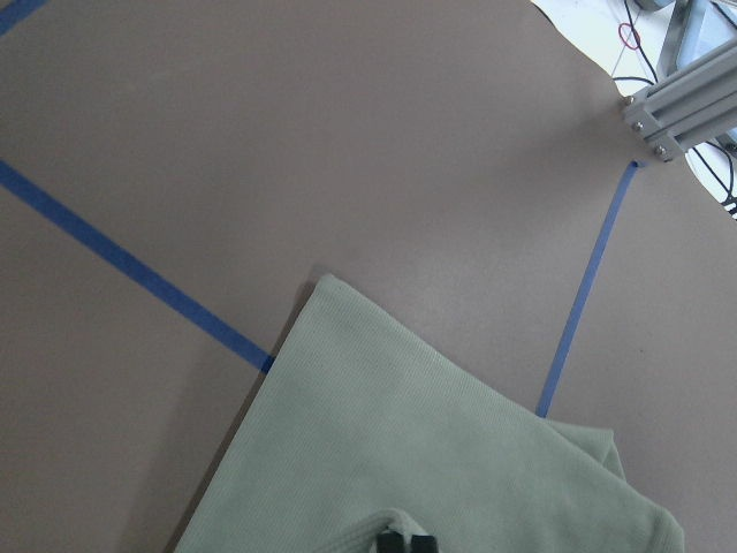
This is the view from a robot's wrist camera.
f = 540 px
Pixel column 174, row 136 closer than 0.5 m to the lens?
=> yes
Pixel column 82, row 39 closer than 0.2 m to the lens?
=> no
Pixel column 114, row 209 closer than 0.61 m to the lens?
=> yes
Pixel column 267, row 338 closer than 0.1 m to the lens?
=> no
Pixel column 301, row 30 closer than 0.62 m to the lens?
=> yes
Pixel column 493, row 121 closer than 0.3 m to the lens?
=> no
